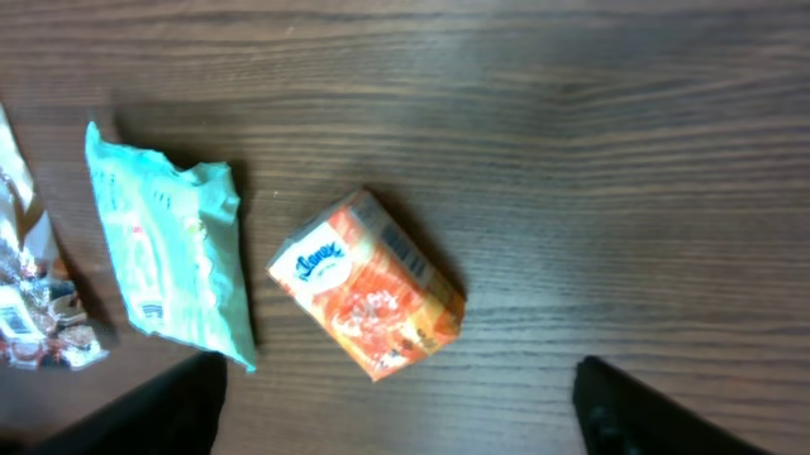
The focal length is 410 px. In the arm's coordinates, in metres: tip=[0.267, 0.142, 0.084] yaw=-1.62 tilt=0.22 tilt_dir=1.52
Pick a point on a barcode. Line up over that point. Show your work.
Barcode: at (395, 239)
Going straight down, the gripper lands at: (450, 219)
Error right in the image: about -0.021 m
Error up in the image: about -0.005 m
Image right, in the arm's axes = (cos(yaw), sin(yaw)) = (cos(-1.62), sin(-1.62)) = (-0.049, -0.999)
Image up, in the arm's axes = (-sin(yaw), cos(yaw)) = (0.999, -0.049)
Move = error right * image right + error up * image up = -0.021 * (-0.049, -0.999) + (-0.005) * (0.999, -0.049) = (-0.004, 0.021) m
Target = tip + move = (0.267, 0.142) + (-0.004, 0.021) = (0.263, 0.163) m
Distance to move = sqrt((-0.004)^2 + 0.021^2) = 0.021 m
Lined up to begin with (within 0.02 m)? 0.021 >= 0.02, so no
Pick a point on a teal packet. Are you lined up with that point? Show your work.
Teal packet: at (167, 206)
Going straight down, the gripper lands at: (450, 219)
Error right in the image: about -0.117 m
Error up in the image: about 0.006 m
Image right, in the arm's axes = (cos(yaw), sin(yaw)) = (cos(-1.62), sin(-1.62)) = (-0.049, -0.999)
Image up, in the arm's axes = (-sin(yaw), cos(yaw)) = (0.999, -0.049)
Move = error right * image right + error up * image up = -0.117 * (-0.049, -0.999) + 0.006 * (0.999, -0.049) = (0.012, 0.117) m
Target = tip + move = (0.267, 0.142) + (0.012, 0.117) = (0.279, 0.259) m
Distance to move = sqrt(0.012^2 + 0.117^2) = 0.118 m
Lined up (within 0.02 m)? 0.118 >= 0.02, so no
